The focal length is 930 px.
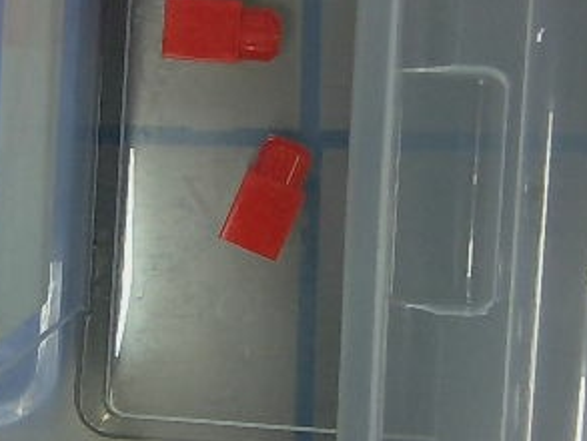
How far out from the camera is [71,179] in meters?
0.46

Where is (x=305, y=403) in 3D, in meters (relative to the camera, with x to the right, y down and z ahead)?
(0.006, 0.098, 0.505)

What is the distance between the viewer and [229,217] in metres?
0.46

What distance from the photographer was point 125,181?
0.48 m

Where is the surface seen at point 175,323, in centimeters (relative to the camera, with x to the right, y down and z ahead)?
(-6.3, 5.5, 49.4)

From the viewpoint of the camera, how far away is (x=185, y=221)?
48.8 cm

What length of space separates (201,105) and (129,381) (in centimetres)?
15.4

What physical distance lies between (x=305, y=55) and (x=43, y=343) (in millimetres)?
196

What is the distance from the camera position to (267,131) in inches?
19.02

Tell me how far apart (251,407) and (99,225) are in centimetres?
12.7

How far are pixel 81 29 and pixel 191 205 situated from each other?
0.11 metres

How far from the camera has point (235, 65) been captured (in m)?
0.48

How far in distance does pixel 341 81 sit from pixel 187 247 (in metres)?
0.12

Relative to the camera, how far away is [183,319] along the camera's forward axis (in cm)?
49.4

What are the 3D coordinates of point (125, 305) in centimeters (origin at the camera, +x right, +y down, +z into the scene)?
(-9.0, 4.6, 49.2)

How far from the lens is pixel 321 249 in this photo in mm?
494

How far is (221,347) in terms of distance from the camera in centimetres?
49.8
